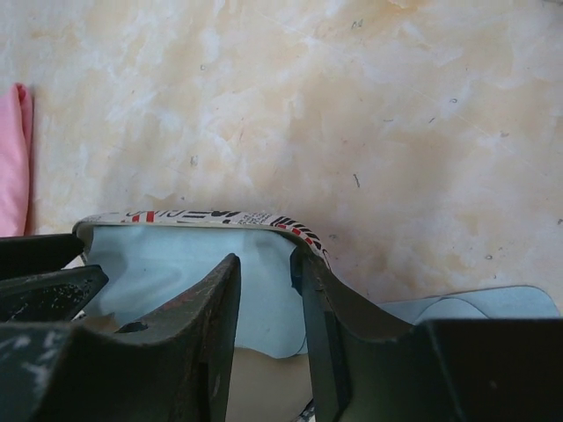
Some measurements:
Relative to the gripper, the pink cloth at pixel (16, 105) is on the left.
The forward offset of the pink cloth from the gripper's fingertips along the gripper's axis is 18 cm.
